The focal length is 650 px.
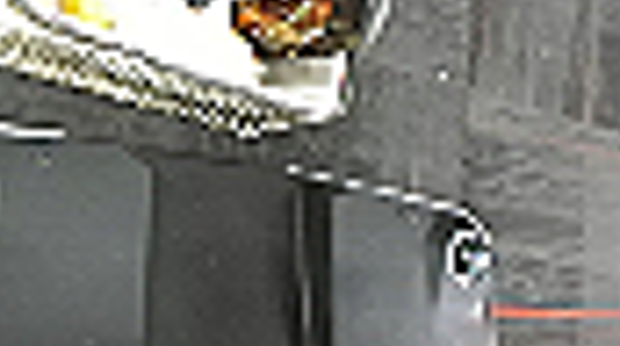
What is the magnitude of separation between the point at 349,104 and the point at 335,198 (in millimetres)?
400

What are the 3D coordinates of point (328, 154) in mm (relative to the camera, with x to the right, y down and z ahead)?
(24, -27, 986)

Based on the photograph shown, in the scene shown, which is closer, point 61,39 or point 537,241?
point 61,39

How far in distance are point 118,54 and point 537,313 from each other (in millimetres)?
965

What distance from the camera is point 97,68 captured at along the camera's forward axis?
66.1 cm

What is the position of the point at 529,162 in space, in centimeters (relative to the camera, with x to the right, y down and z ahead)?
(39.9, -1.9, 127.3)

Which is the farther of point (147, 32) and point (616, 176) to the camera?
point (616, 176)

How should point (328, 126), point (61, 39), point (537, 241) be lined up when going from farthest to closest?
1. point (537, 241)
2. point (328, 126)
3. point (61, 39)

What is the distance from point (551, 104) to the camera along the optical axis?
1.32 meters

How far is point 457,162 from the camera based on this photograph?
3.779 feet

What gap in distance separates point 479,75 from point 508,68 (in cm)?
8.4

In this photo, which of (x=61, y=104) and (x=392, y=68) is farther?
(x=392, y=68)

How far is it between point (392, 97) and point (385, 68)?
47 mm

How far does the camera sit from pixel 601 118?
1428mm

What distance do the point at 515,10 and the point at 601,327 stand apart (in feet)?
2.17

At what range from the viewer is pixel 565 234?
1334 mm

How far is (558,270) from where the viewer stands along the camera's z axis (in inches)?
51.84

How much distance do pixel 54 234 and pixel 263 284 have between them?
0.720 feet

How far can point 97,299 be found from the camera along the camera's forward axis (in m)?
0.47

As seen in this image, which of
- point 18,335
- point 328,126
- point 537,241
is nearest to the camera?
point 18,335

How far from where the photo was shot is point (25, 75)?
2.317 feet

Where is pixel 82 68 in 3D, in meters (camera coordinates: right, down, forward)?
(-0.242, -0.112, 0.665)

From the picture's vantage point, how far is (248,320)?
1.935ft
